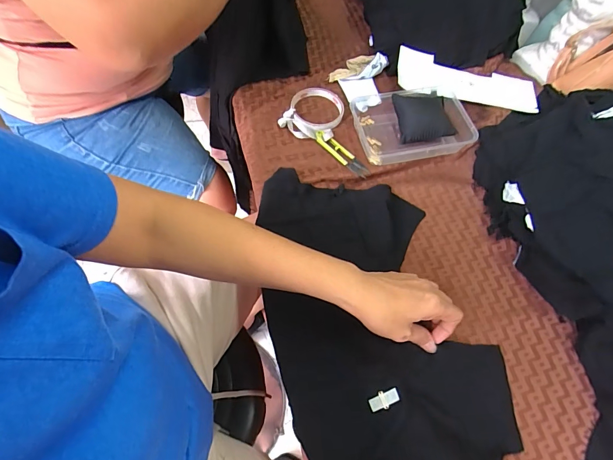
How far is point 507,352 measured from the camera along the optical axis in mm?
436

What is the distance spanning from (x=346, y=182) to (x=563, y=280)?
0.297 meters

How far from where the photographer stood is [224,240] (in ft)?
1.099

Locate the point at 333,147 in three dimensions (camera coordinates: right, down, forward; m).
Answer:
(0.042, -0.126, 0.534)

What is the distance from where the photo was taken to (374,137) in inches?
21.91

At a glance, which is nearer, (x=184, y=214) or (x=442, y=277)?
(x=184, y=214)

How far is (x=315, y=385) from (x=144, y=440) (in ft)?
0.611

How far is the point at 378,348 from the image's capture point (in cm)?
40.9

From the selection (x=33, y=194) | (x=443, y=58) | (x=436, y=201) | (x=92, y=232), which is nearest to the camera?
(x=33, y=194)

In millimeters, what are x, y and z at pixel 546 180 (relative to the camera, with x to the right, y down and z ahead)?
(300, -62, 437)

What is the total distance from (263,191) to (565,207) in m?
0.372

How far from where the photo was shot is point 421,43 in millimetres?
585

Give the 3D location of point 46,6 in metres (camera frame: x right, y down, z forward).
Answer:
(-0.281, -0.242, 0.379)

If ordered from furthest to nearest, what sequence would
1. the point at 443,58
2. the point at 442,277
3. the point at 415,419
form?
the point at 443,58, the point at 442,277, the point at 415,419

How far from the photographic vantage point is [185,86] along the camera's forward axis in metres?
0.857

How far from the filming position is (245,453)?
490 mm

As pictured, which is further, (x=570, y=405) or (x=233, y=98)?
(x=233, y=98)

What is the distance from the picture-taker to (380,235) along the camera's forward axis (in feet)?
1.497

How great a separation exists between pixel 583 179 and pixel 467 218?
5.54 inches

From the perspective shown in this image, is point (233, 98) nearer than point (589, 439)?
No

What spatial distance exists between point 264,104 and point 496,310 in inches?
17.66

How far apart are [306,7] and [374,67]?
22.6 centimetres

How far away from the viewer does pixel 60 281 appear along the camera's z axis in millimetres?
250
